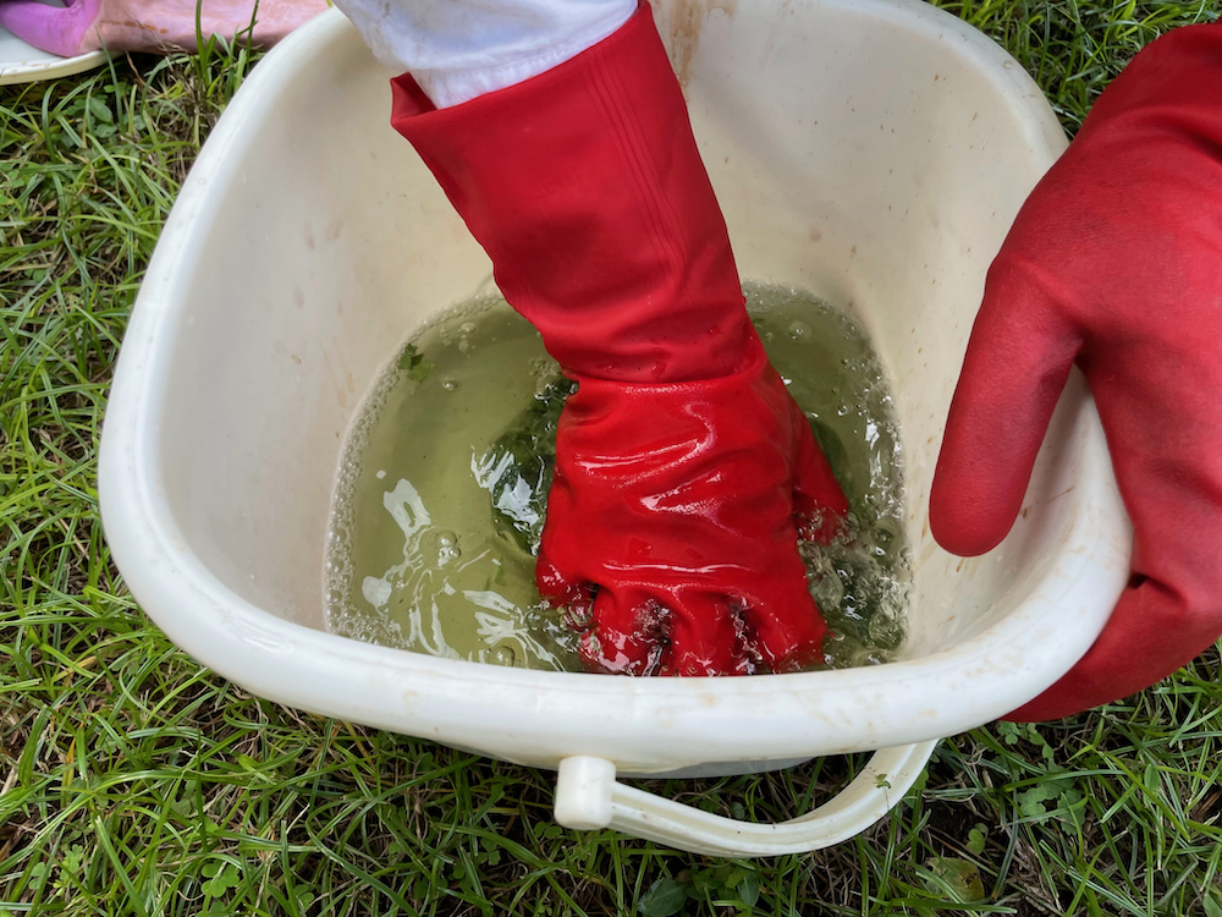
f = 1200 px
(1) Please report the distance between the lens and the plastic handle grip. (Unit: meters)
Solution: approx. 0.383 m
